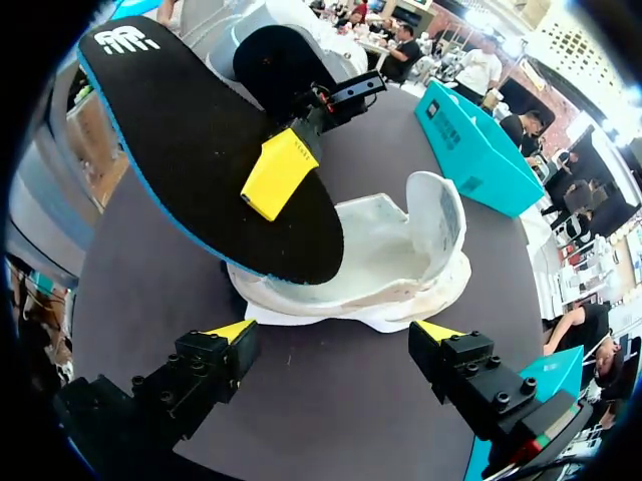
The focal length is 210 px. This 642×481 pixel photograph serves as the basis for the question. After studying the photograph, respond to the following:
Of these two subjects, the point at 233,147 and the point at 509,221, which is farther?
the point at 509,221

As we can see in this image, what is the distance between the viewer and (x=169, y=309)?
0.175 m

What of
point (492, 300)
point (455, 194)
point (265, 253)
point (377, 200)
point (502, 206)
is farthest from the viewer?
point (502, 206)

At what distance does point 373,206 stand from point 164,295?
24.5 cm

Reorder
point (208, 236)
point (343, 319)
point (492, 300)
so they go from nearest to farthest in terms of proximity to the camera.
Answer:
point (208, 236) → point (343, 319) → point (492, 300)

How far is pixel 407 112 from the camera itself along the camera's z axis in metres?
0.536

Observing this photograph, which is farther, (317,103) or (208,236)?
(317,103)

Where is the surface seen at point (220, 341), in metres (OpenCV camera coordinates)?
(-0.046, 0.038, 0.069)

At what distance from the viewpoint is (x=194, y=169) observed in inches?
2.45

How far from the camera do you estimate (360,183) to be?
12.83 inches

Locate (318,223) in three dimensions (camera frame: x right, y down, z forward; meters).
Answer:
(-0.010, -0.013, 0.123)

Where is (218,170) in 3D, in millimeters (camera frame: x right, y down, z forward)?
(-48, -31, 72)

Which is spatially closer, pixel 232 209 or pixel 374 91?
pixel 232 209

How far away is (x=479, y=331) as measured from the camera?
0.882 feet

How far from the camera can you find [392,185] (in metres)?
0.345

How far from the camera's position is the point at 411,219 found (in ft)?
0.554

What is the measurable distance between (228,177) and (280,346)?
0.590 feet

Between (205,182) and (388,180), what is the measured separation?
12.95 inches

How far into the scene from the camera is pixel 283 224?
100mm

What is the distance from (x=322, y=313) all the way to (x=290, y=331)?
85mm

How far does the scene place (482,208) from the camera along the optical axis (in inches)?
16.31

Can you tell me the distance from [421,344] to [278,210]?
95mm

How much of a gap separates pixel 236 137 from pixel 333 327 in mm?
202
